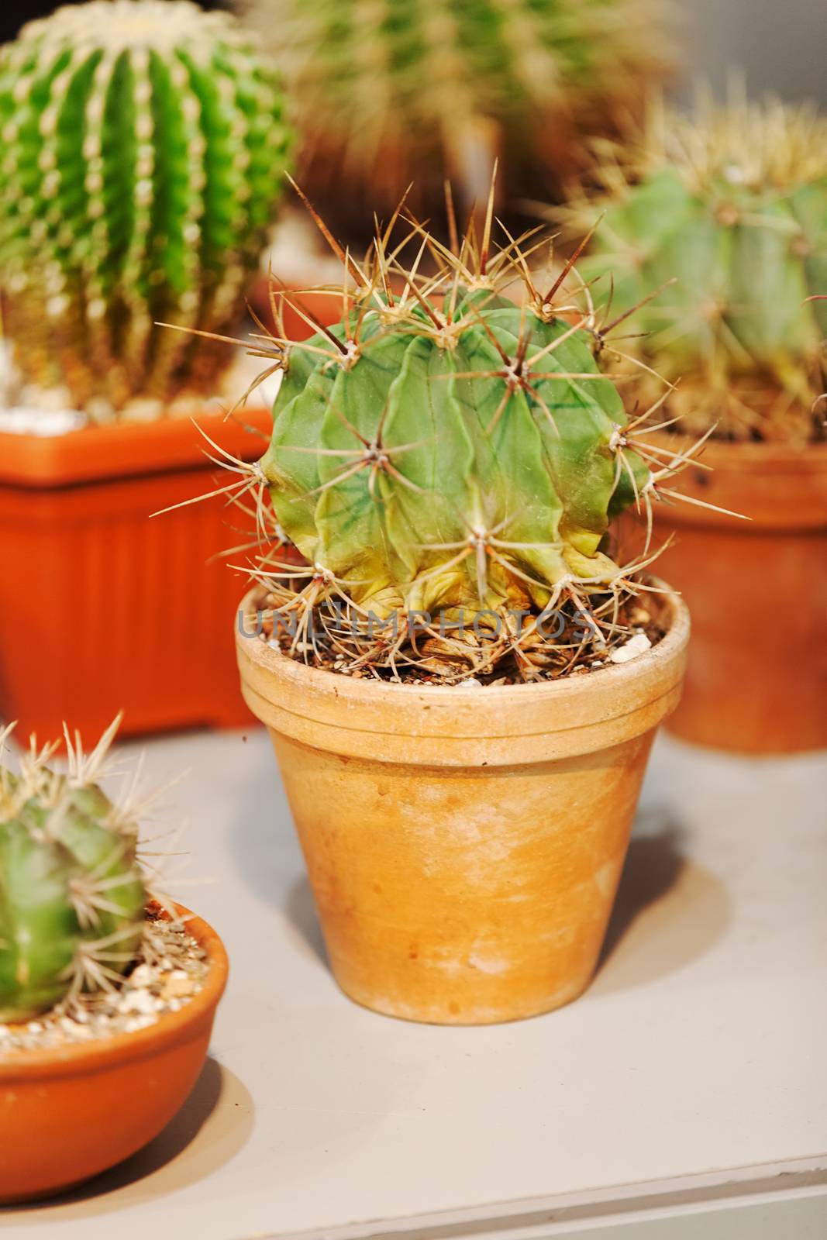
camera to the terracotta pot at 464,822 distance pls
Approximately 45.8 centimetres

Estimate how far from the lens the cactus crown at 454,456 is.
Approximately 44.2 centimetres

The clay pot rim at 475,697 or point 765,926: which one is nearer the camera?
The clay pot rim at 475,697

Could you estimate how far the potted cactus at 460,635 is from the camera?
Approximately 45.8 centimetres

